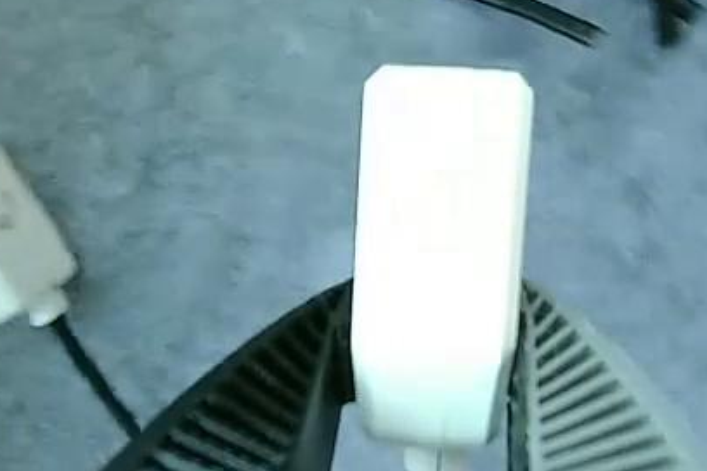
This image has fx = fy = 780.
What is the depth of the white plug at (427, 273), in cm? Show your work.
Real size ≈ 2.4 cm
Edge pixels: (354, 269), (520, 279)
Size in the image = √((520 - 354)² + (279 - 269)²) = 166 px
Depth = focal length · real size / size in the image = 780 · 2.4 / 166 = 11.3 cm
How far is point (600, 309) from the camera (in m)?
0.239
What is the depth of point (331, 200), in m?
0.246
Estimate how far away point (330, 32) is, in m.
0.233
